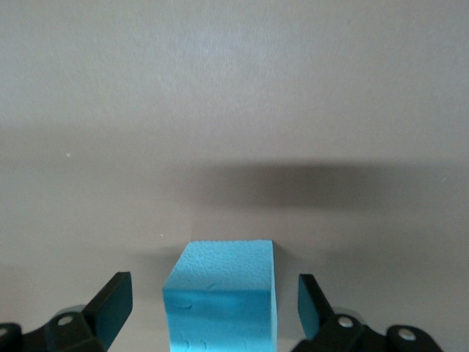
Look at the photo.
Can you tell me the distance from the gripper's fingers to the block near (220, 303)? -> 1.7cm
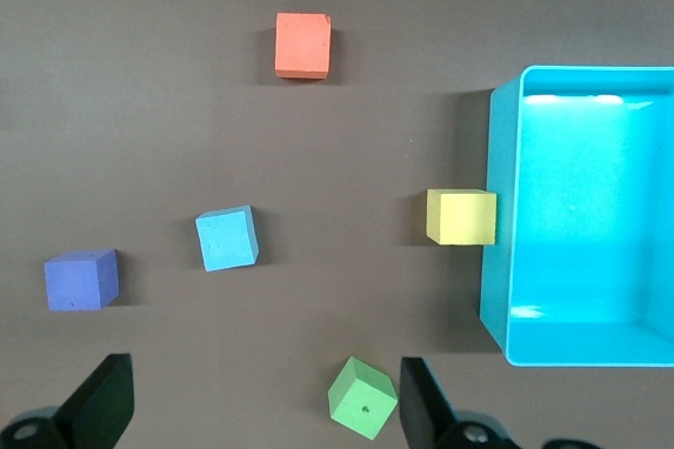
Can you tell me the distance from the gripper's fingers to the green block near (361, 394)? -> 42.5cm
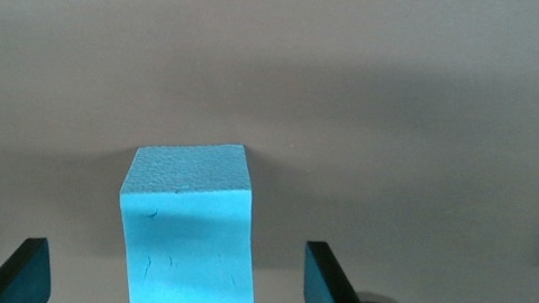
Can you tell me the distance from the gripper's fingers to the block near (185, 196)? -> 2.8cm
